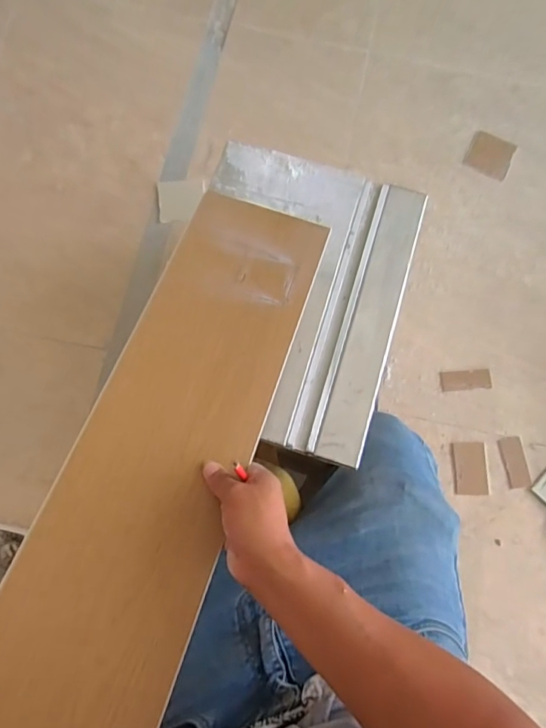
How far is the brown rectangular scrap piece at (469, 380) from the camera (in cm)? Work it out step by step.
Endpoints: (439, 382), (491, 378)
True span ≈ 9.6 cm
Span in pixels = √((491 − 439)² + (382 − 378)²) = 52 px
Focal length ≈ 480 px
Depth = focal length × true span / span in pixels = 480 × 9.6 / 52 = 88.6 cm
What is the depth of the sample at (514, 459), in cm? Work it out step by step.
Endpoints: (507, 436), (522, 488)
True span ≈ 9.7 cm
Span in pixels = √((522 − 507)² + (488 − 436)²) = 54 px
Depth = focal length × true span / span in pixels = 480 × 9.7 / 54 = 86.2 cm
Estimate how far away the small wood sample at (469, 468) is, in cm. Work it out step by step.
Endpoints: (466, 441), (472, 496)
True span ≈ 9.8 cm
Span in pixels = √((472 − 466)² + (496 − 441)²) = 55 px
Depth = focal length × true span / span in pixels = 480 × 9.8 / 55 = 85.5 cm
